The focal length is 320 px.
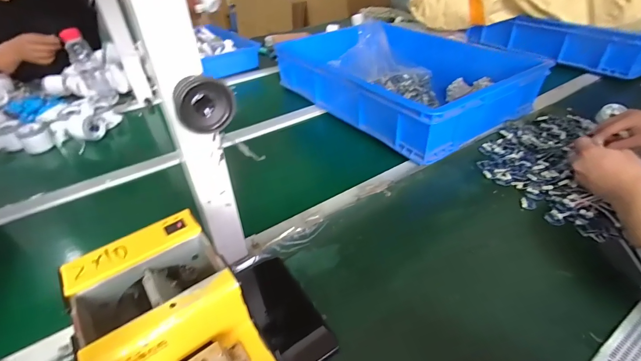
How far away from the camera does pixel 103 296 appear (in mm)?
295

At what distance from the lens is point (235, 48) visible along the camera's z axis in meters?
1.141

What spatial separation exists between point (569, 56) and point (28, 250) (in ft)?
5.067

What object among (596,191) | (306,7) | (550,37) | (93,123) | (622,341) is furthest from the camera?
(306,7)

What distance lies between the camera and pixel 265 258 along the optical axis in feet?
1.563

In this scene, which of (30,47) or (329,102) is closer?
(329,102)

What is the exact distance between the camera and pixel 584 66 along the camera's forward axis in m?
0.996

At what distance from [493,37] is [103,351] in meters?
1.480

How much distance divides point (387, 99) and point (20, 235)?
829mm

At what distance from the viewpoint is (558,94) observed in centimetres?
102.9

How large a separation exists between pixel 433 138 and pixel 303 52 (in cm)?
49.0

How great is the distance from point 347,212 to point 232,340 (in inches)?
11.34

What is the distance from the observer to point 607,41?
939 millimetres

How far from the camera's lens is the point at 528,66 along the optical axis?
0.765 metres

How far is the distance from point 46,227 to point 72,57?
455mm

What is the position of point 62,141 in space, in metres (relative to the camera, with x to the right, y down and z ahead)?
(-0.621, -0.094, 0.790)

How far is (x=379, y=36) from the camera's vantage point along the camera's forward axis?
90.5 centimetres

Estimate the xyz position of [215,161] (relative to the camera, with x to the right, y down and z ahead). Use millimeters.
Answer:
(-119, -22, 372)

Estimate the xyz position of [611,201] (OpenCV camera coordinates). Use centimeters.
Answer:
(45.8, 3.4, 50.5)

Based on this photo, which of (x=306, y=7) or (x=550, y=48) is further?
(x=306, y=7)

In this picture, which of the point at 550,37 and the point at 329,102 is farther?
the point at 550,37

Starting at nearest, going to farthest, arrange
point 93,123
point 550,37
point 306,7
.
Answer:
1. point 93,123
2. point 550,37
3. point 306,7

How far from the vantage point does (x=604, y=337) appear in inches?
15.06
